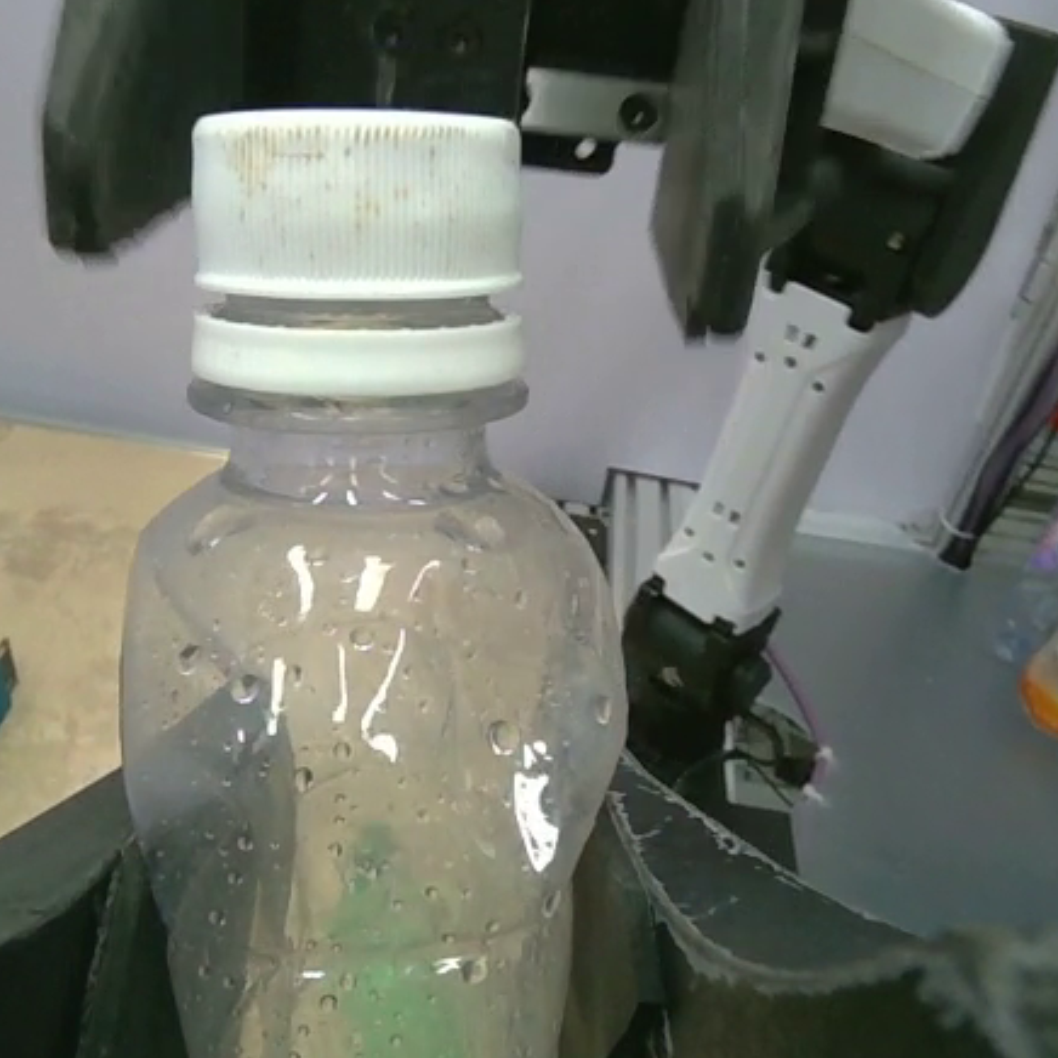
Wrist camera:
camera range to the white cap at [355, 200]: 8.7 cm
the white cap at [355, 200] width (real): 2.8 cm
